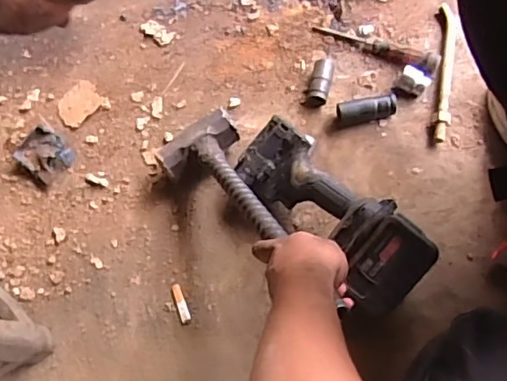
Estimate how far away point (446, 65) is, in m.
0.77
